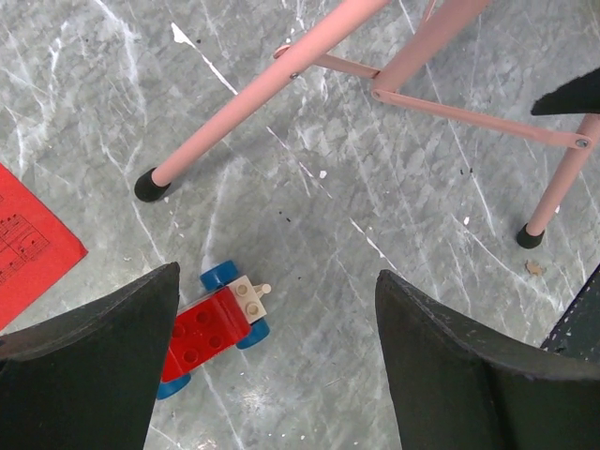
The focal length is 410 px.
[request] lateral delta fingertips to the pink pole seen at (x=345, y=21)
Answer in a sentence.
[reply] Relative to the jaws, the side-to-side position of the pink pole seen at (x=345, y=21) is 2.8 cm to the right.
[request] Along the gripper's pointing direction, how far is the fingertip plane from the pink pole seen at (x=345, y=21)? Answer in a sentence.
[reply] The gripper's remaining advance to be level with the pink pole seen at (x=345, y=21) is 10.0 cm.
